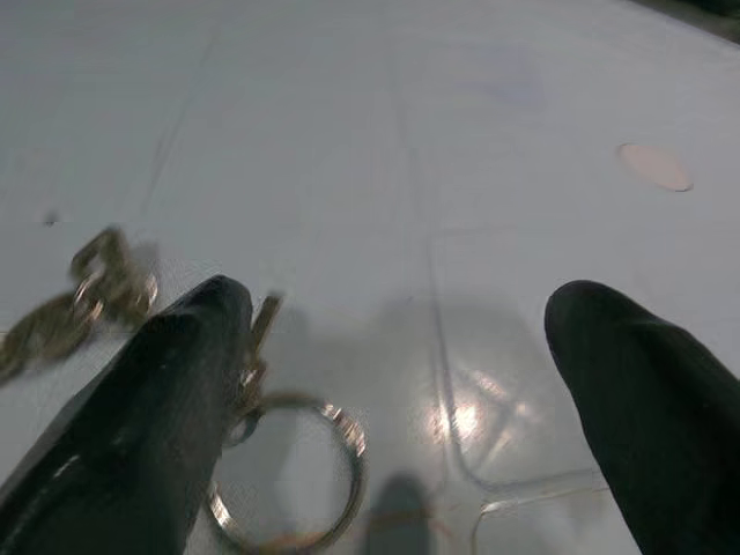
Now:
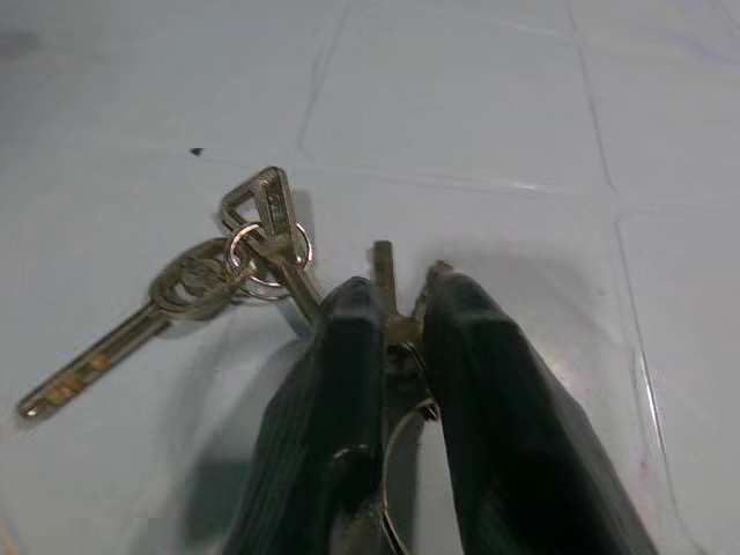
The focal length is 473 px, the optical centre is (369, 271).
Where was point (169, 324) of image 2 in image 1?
[25, 367]
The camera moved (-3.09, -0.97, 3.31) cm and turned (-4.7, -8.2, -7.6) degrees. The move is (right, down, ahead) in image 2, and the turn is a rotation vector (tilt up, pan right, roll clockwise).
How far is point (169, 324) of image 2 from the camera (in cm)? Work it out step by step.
Match in image 1: (25, 367)
Lens distortion: small
Without the rotation = (25, 367) rotated by (4.7, 8.2, 7.6) degrees = (116, 283)
Parallax in x = 116 - 169 = -53 px
Pixels from centre = 116 - 369 = -253 px
Depth = (focal length × move right - pixels from centre × move ahead) / parallax = (473 × (-3.09) - (-253) × 3.31) / (-53) = (-1461.57 - (-837.43)) / (-53) = -624.14 / (-53) = 11.8 cm
